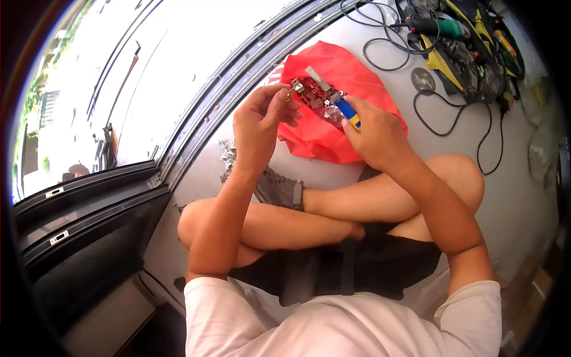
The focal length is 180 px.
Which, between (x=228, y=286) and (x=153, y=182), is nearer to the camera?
(x=228, y=286)

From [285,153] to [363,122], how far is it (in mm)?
315

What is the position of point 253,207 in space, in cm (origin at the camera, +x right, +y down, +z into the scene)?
(-9.0, 5.6, 42.1)

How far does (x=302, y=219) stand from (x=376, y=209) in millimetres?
176

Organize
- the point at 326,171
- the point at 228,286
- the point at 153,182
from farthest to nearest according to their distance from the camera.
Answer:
the point at 153,182 > the point at 326,171 > the point at 228,286

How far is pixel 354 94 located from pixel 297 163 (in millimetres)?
259

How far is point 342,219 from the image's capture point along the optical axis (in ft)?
1.441

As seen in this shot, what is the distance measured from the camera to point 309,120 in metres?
0.424

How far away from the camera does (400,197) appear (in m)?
0.329

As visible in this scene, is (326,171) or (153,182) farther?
(153,182)

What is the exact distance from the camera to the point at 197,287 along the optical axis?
0.244 m

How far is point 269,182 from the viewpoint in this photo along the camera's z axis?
46.2 centimetres

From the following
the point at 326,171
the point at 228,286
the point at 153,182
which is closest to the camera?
the point at 228,286

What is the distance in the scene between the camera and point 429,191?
0.216m

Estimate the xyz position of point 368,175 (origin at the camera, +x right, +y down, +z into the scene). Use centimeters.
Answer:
(19.9, -2.2, 44.9)

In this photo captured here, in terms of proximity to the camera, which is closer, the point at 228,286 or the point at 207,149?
the point at 228,286

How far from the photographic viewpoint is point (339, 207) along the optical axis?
426mm

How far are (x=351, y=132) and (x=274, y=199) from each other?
0.889 ft

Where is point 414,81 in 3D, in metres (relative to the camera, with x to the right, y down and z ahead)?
(0.386, -0.323, 0.416)

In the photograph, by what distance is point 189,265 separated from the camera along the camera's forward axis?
27.5cm

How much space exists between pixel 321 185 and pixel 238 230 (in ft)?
1.032

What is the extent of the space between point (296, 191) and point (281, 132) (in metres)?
0.157

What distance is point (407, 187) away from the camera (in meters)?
0.243
